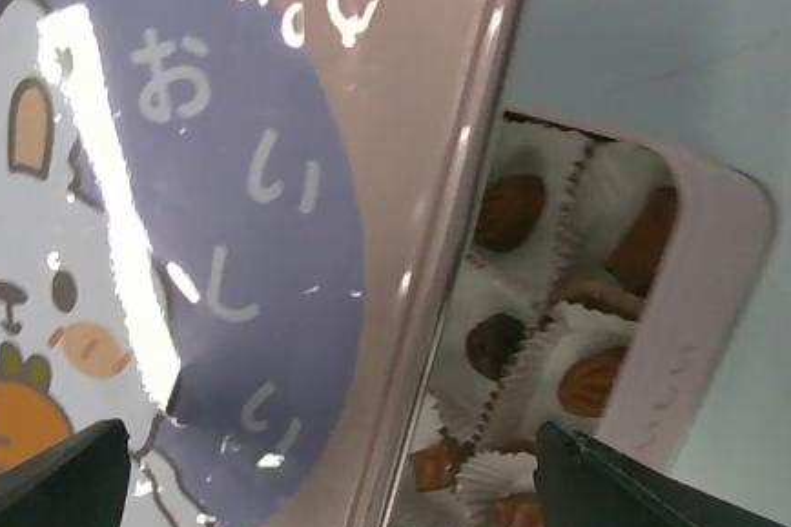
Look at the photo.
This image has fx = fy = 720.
end effector to the lid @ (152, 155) axial: 4 centimeters.
lateral gap from the gripper to the lid: Left 3 centimeters.
